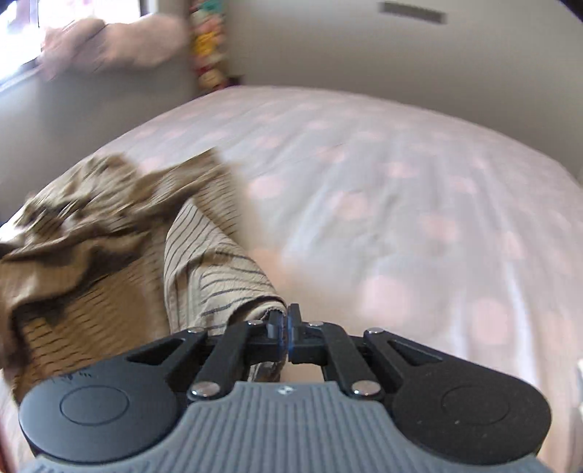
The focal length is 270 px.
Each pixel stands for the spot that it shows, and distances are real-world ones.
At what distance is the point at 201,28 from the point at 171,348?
2.267 m

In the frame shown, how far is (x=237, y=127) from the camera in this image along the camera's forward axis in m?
0.703

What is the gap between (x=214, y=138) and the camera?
0.641 meters

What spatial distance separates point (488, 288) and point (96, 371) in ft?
1.320

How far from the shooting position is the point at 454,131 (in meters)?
0.774

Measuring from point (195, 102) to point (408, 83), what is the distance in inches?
55.80

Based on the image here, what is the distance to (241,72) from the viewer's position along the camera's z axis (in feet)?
6.121

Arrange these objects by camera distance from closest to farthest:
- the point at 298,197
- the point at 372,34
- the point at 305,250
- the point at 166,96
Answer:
the point at 305,250, the point at 298,197, the point at 372,34, the point at 166,96

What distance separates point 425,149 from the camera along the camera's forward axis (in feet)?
2.000

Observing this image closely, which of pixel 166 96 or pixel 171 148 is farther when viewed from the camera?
pixel 166 96

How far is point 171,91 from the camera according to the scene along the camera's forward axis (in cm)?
167.6

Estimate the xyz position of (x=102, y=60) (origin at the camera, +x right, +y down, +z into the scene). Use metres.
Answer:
(-1.020, -1.034, 0.992)

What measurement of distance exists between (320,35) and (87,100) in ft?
5.219

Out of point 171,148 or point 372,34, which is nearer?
point 171,148

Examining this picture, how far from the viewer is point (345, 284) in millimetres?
308

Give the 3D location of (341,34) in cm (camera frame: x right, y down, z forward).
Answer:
(38.8, -145.6, 144.0)

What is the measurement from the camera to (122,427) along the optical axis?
0.138 ft
